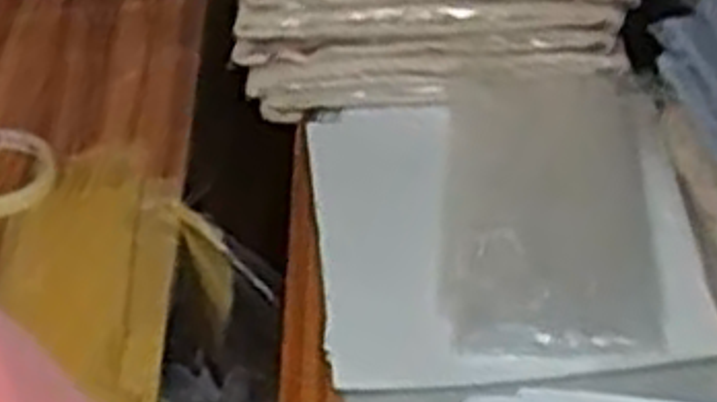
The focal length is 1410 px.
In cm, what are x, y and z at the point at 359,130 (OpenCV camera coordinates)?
(0.1, -4.6, 93.1)

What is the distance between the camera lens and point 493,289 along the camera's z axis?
743 mm

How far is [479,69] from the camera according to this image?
0.95m

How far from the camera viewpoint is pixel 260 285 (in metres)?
0.89

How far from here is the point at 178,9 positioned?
114.4 cm

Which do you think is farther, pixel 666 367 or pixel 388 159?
pixel 388 159

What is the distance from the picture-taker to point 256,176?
100.6 cm

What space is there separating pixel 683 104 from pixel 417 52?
0.20 meters

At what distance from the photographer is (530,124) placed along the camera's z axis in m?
0.91

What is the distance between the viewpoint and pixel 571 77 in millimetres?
931

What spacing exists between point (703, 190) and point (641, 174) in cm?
7.0

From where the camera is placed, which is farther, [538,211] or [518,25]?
[518,25]

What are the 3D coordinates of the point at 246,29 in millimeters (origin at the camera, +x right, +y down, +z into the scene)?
(-75, -114, 931)

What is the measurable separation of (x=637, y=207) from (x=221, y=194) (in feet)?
1.13

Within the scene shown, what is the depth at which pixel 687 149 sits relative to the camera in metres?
0.80

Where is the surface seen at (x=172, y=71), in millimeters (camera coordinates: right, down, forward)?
(-143, -100, 1076)

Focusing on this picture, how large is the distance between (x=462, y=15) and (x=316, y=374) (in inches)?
11.27

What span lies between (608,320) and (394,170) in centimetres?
22.9

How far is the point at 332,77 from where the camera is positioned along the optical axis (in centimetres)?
93.9

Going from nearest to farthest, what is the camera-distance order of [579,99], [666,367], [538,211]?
1. [666,367]
2. [538,211]
3. [579,99]

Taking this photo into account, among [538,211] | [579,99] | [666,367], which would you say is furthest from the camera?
[579,99]

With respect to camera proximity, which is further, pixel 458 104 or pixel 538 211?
pixel 458 104

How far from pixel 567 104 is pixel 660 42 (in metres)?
0.10
